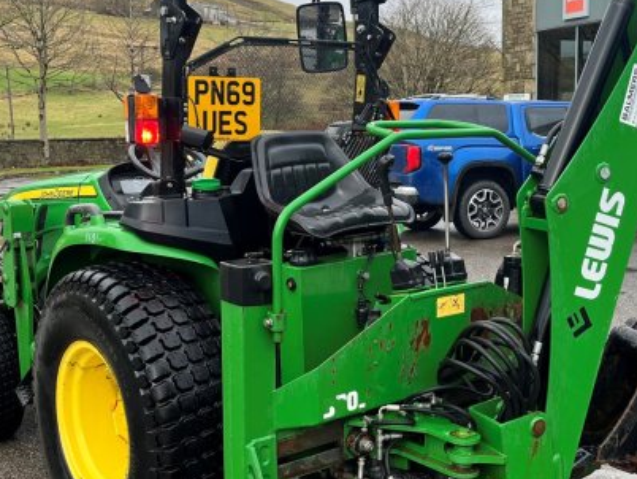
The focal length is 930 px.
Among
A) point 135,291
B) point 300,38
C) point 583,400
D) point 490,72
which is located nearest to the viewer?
point 583,400

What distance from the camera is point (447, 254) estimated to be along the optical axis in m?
3.62

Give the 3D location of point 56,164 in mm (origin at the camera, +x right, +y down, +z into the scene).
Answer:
(-8046, -2309, 29210)

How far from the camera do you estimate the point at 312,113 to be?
4053 millimetres

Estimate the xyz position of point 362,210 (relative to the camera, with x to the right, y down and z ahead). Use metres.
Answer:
(0.16, -0.10, 3.33)

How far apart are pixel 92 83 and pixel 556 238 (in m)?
47.8

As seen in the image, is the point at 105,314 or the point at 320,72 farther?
the point at 320,72

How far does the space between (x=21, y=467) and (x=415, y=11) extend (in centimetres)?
2751

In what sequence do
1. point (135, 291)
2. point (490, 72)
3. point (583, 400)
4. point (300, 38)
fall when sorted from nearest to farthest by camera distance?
1. point (583, 400)
2. point (135, 291)
3. point (300, 38)
4. point (490, 72)

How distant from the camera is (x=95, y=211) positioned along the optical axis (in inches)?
182

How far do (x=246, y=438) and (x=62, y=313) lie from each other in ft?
3.55

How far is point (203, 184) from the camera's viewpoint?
3.54m

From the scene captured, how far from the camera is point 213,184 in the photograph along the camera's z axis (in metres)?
3.54

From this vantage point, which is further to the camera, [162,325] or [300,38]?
[300,38]

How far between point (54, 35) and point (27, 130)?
680cm

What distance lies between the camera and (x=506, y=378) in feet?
9.60

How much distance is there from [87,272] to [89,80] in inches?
1833

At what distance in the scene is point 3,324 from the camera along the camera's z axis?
5.06 metres

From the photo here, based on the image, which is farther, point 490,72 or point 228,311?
point 490,72

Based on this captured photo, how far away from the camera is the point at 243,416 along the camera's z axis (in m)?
2.90

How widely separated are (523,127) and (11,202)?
8.99m

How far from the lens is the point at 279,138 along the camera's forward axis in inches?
138

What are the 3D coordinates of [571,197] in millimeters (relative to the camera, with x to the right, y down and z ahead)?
(770, -128, 2797)
